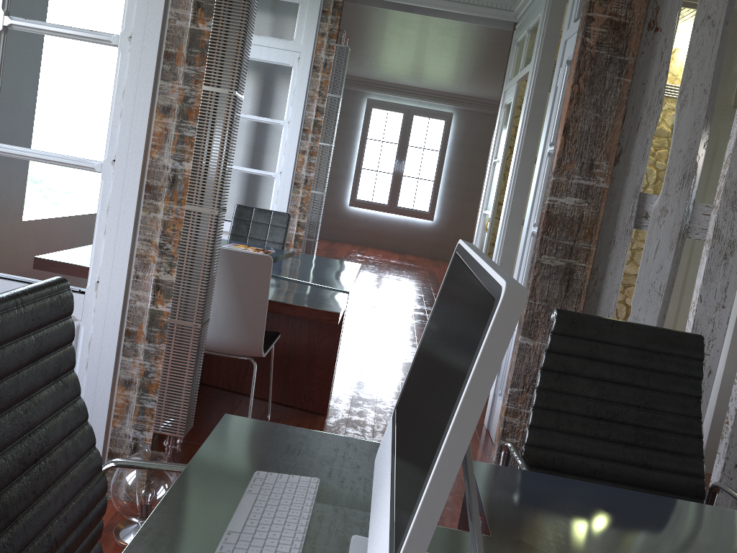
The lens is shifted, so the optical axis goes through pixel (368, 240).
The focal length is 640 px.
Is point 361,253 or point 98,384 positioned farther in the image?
point 361,253

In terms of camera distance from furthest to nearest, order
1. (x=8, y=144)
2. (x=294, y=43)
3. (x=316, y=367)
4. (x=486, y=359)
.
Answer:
(x=294, y=43)
(x=316, y=367)
(x=8, y=144)
(x=486, y=359)

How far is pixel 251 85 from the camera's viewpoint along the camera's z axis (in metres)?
5.57

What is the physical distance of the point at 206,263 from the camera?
2.15 meters

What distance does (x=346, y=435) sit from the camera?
3.20 m

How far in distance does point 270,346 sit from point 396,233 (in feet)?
29.7

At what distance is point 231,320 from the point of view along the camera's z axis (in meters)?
2.62

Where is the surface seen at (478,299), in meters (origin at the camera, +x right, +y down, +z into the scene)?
(0.12, 0.07, 0.72)

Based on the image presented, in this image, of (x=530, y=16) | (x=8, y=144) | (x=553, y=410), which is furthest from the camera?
(x=530, y=16)

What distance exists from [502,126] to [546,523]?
445 centimetres

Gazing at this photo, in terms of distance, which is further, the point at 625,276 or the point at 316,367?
the point at 625,276

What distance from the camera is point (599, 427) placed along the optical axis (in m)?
1.72

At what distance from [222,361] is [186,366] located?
1348 mm

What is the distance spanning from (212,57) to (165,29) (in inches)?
8.1

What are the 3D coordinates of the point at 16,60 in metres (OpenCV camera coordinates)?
(-1.20, -0.62, 2.18)

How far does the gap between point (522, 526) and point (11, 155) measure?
202 cm

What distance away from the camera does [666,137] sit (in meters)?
5.43

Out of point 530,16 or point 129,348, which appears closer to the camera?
point 129,348

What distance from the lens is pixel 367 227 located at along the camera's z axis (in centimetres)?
1187

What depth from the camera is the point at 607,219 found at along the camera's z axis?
205 cm

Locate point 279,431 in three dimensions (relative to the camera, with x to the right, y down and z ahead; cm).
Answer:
(-19, 40, 134)

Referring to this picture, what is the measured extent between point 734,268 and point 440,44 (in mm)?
6160

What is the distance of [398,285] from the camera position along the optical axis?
807 centimetres
